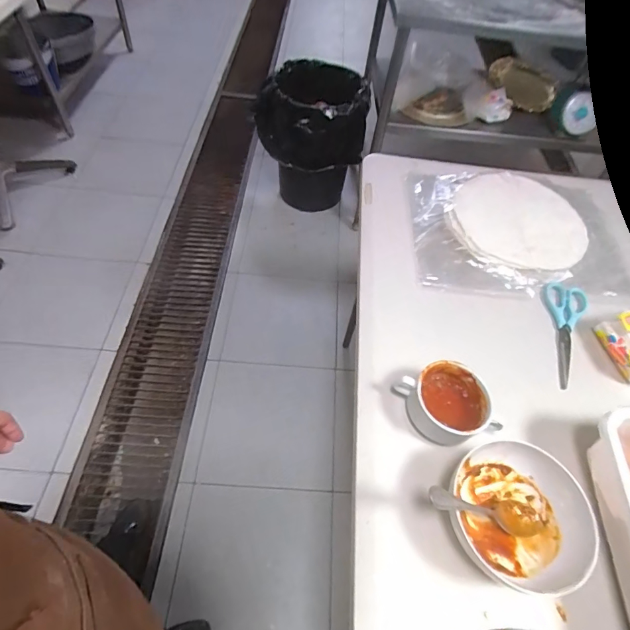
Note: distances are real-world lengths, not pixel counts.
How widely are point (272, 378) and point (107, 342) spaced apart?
2.082 ft

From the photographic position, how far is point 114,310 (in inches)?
62.68

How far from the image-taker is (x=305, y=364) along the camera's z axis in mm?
1518

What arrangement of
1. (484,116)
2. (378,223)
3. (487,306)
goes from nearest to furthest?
1. (487,306)
2. (378,223)
3. (484,116)

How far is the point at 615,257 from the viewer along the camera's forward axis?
2.734 feet

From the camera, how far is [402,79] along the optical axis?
5.131 ft

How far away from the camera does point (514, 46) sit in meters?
1.732

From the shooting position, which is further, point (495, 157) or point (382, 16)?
point (382, 16)

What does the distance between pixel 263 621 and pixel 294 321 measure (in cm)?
95.5

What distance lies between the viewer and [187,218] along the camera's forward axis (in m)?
2.021

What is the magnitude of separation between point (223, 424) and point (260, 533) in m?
0.351

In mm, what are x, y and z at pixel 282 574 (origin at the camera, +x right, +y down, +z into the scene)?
(-89, 721, 1144)

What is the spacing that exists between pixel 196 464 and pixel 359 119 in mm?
1419

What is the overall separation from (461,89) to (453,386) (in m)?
1.370

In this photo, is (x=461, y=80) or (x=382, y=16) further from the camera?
(x=382, y=16)

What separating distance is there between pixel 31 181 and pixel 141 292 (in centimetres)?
108.6

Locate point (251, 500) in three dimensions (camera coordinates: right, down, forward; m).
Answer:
(-0.188, 0.551, 1.225)

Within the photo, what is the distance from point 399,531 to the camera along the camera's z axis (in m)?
0.501

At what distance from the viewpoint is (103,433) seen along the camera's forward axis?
4.408ft

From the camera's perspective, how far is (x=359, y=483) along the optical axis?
52.7 centimetres

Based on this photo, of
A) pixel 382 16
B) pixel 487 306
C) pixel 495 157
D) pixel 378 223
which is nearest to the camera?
pixel 487 306

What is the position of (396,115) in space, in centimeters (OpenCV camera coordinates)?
(30.5, -75.1, 154.7)
